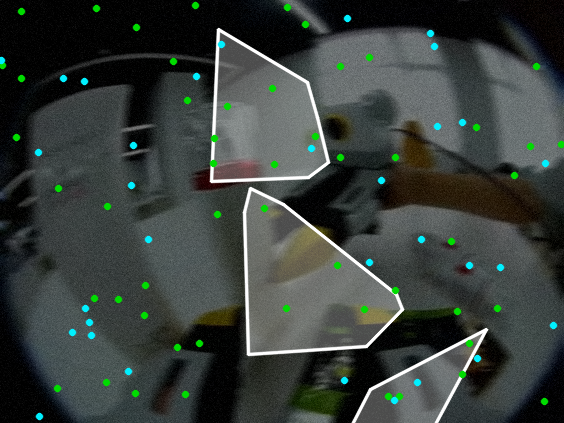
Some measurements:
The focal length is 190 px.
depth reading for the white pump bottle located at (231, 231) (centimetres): 10
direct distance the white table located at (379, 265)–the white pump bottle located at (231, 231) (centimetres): 18
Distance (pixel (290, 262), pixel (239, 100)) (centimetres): 355
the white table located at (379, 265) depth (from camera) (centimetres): 20
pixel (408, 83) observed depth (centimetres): 147
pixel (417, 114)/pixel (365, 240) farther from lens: pixel (417, 114)
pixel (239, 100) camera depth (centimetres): 275
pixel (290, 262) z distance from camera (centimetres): 12
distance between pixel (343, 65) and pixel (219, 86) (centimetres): 253
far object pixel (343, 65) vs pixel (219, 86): pixel (219, 86)
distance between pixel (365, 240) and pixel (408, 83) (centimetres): 247
